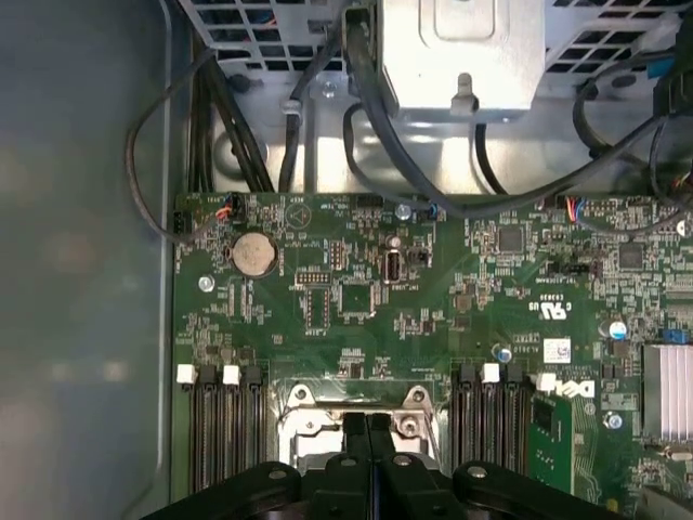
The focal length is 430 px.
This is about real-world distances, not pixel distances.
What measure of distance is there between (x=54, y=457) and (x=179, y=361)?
0.259 ft

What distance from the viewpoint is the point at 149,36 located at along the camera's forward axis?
0.185m

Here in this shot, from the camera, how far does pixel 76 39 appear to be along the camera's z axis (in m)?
0.134

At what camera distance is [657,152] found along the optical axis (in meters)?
0.218

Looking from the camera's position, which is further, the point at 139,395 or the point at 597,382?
the point at 597,382

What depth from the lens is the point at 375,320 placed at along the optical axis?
8.09 inches

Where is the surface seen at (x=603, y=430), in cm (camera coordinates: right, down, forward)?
(12.4, 7.9, 20.2)

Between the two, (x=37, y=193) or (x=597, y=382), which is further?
(x=597, y=382)

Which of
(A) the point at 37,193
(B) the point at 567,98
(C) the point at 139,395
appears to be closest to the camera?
(A) the point at 37,193

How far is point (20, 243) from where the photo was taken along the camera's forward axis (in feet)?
0.365

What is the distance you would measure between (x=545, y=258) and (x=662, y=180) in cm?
7.0

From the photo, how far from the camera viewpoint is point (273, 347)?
0.206 meters

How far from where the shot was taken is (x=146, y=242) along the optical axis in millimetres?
185

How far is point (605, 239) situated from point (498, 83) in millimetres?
120

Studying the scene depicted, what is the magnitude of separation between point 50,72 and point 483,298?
18.6cm

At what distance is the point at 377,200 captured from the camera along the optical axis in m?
0.203

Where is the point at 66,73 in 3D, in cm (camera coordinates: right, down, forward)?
(-8.5, -5.8, 12.9)

